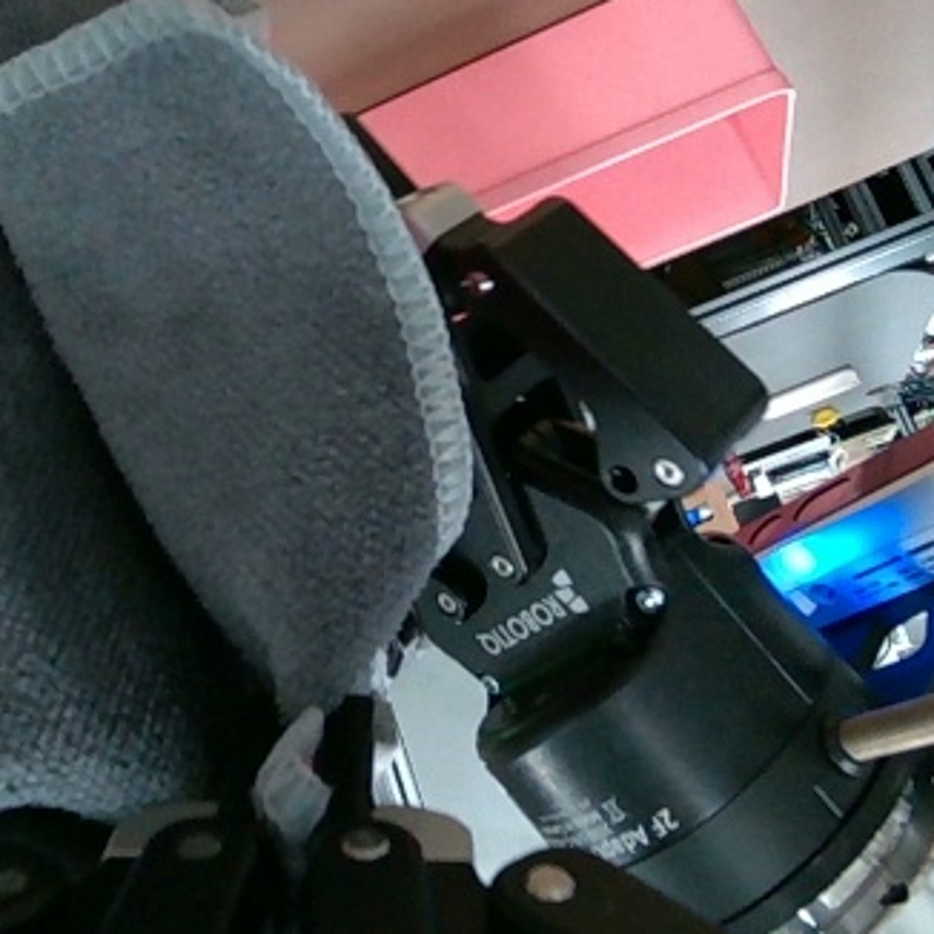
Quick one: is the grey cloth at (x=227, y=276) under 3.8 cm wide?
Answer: No
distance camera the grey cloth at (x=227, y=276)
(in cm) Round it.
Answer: Approximately 17 cm.
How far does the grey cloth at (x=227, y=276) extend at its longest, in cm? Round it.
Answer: 10 cm end to end.
